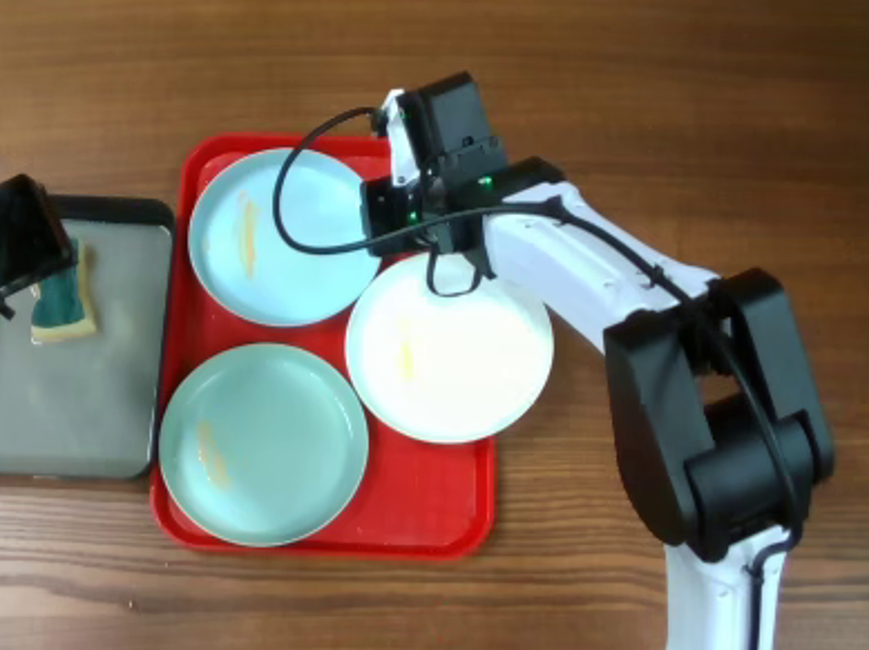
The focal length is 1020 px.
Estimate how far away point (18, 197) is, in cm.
70.9
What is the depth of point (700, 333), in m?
0.55
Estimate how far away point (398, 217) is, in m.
0.86
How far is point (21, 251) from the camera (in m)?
0.71
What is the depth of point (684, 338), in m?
0.54
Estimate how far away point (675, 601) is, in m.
0.63
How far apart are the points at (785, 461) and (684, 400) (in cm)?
6.5
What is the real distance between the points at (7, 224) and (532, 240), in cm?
34.6
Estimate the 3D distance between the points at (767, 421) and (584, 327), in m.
0.12
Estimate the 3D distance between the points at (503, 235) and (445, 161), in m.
0.10
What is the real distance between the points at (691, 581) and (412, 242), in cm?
39.2
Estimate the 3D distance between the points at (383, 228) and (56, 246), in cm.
28.3
